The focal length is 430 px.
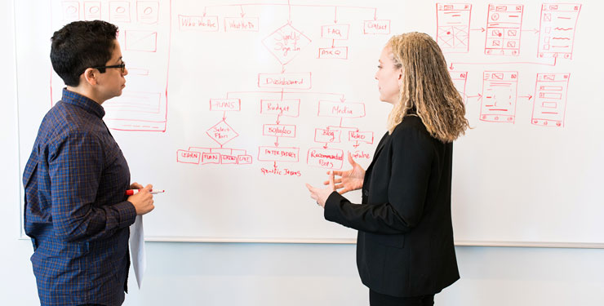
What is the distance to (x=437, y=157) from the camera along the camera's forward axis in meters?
1.37

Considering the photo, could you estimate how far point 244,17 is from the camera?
202 cm

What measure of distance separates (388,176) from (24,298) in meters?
1.99

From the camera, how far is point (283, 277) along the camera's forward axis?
7.23 feet

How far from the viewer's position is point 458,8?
2.03 metres

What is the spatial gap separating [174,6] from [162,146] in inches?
26.1

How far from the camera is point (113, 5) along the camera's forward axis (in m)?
2.01

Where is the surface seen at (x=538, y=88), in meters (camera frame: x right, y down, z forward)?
(1.14, -0.31, 2.07)

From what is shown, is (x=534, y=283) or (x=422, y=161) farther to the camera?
(x=534, y=283)

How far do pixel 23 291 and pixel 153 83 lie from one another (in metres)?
1.26

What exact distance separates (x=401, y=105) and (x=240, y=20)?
100 centimetres

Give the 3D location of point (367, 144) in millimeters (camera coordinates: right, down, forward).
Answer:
(320, -44, 2098)

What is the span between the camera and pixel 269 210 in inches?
83.7

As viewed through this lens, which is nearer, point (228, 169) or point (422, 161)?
point (422, 161)

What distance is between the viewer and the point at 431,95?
1369 millimetres

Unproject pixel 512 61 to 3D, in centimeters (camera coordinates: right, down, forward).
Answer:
(100, -44, 206)

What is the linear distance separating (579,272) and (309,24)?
186 centimetres

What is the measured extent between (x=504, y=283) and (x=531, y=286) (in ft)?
0.47

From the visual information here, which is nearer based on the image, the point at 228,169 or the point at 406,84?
the point at 406,84

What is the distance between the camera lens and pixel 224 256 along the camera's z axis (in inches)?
85.7

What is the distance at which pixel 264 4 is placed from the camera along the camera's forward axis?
6.63 feet
